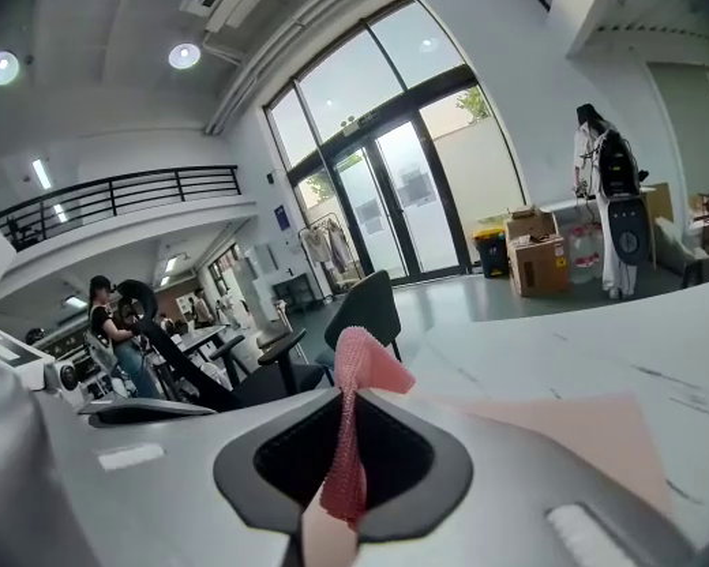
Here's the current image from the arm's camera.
**Question:** Of the two, the spot at <457, 225> and the spot at <258, 128>, which is closest to the camera?
**Answer:** the spot at <457, 225>

**Question:** What's the spatial distance between the spot at <379, 112> and the spot at <492, 205>? Use m. Roughly is fine.
**Answer:** about 2.0 m

**Question:** Check whether the distance from the camera to the spot at <168, 209> exceeds 5.4 m. (Y/N)
**Answer:** N

**Question:** Compute the depth of the spot at <374, 335> in camera coordinates. Use m. Roughly is fine.
**Answer:** about 0.9 m

